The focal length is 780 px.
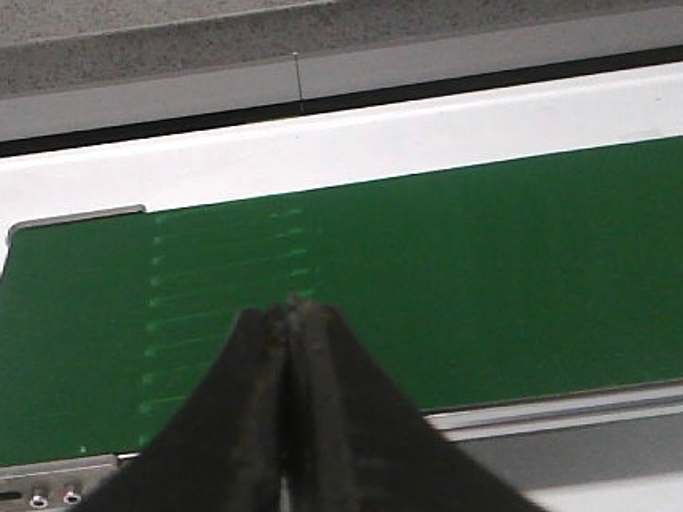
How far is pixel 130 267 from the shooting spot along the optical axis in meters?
0.405

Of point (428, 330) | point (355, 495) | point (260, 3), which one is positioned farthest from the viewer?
point (260, 3)

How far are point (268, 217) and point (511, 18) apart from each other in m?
0.257

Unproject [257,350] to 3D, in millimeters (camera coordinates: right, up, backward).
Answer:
(-11, -12, -104)

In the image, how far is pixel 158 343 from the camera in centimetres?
36.9

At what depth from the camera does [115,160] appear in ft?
1.895

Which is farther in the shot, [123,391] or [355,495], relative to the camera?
[123,391]

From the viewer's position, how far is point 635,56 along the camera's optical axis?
606 millimetres

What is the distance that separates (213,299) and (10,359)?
9.9 cm

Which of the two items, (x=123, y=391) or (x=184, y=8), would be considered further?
(x=184, y=8)

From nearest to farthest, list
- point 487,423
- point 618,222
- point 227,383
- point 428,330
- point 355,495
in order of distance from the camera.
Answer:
point 355,495
point 227,383
point 487,423
point 428,330
point 618,222

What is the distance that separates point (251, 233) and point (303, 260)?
3.6cm

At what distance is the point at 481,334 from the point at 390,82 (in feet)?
0.964

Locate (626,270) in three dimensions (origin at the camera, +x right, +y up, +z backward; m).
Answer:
(0.130, -0.006, -0.375)

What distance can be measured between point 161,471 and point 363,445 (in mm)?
20

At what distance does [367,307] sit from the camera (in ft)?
1.224

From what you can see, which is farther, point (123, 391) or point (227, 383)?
point (123, 391)

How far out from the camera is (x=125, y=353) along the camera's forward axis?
1.202 ft

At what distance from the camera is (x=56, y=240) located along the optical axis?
42.2 cm

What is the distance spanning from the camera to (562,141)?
0.553 meters

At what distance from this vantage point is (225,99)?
0.588 m

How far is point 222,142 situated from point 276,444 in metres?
0.512

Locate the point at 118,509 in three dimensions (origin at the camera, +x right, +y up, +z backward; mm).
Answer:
(-19, -21, -67)
